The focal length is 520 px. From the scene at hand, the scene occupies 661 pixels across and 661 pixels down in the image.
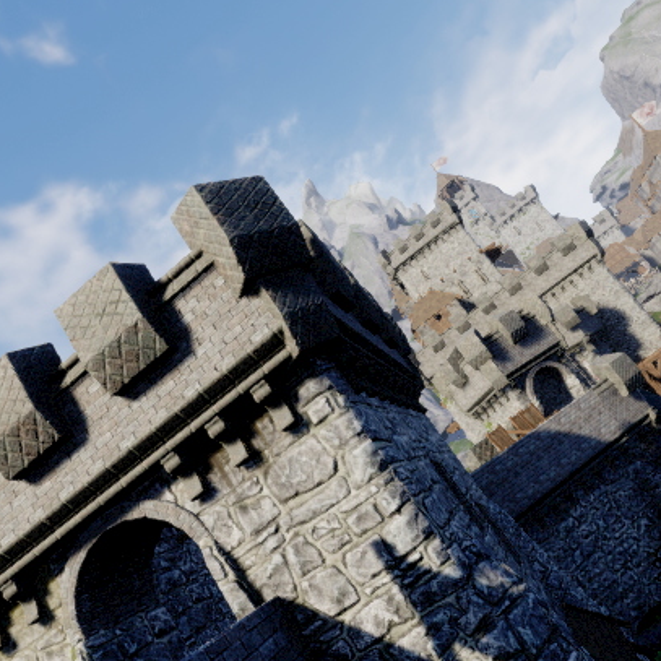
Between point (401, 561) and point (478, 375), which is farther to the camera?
point (478, 375)

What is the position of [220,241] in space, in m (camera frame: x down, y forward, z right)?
(-1.36, 8.64, -1.72)

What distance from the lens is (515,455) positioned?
22753 mm

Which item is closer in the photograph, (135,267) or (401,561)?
(401,561)

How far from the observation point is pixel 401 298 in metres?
79.6

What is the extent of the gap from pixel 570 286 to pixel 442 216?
2200cm

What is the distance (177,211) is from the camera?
376 inches

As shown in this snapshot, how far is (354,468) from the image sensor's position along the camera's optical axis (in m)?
8.09

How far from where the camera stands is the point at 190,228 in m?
9.34

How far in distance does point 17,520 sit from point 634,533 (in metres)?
24.1

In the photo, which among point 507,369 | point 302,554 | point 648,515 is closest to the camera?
point 302,554

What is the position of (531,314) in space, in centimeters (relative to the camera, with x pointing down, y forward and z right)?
(-90, 3181, 1259)

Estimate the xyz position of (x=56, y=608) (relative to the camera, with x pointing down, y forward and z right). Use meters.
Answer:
(5.11, 9.34, -4.99)

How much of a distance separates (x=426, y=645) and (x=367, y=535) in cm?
183

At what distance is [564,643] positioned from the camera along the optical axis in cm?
696

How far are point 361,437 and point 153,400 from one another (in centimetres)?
360

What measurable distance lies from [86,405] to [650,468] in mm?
24702

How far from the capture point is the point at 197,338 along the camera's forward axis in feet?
29.3

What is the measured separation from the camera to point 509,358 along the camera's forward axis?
30.1 metres

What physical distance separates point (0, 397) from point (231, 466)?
4.17m

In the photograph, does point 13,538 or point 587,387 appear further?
point 587,387

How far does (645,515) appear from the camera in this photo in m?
22.5

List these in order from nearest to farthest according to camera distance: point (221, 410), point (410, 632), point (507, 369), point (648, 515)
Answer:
point (410, 632) < point (221, 410) < point (648, 515) < point (507, 369)
